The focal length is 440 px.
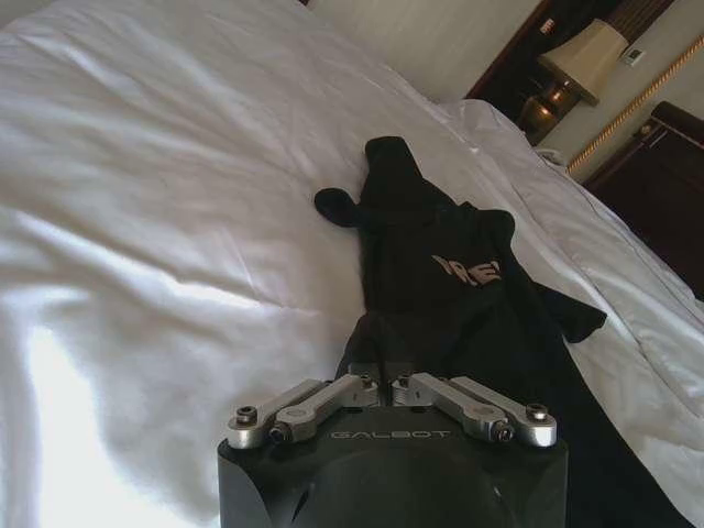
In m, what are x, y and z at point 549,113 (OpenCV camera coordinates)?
(1.119, -0.898, 2.466)

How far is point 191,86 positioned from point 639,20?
289.5 centimetres

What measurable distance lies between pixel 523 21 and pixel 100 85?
3.79 m

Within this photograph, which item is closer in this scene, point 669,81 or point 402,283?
point 402,283

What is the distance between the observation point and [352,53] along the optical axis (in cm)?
124.7

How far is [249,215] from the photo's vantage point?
1.227 ft

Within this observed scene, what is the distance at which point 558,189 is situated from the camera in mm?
1219

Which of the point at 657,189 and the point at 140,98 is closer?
the point at 140,98

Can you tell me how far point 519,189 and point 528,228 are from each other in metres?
0.32

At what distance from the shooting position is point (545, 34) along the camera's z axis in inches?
128.54

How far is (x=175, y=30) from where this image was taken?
582 mm

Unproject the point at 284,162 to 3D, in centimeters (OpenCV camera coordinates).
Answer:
(-8.0, -12.5, 49.9)

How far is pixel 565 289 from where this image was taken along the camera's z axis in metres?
0.87

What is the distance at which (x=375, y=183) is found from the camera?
575mm

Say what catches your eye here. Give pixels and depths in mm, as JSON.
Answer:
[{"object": "T-shirt", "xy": [440, 276], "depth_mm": 544}]

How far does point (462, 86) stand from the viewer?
11.899ft

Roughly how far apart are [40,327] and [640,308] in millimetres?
1028

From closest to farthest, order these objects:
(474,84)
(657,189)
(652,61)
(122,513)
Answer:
(122,513) → (657,189) → (652,61) → (474,84)
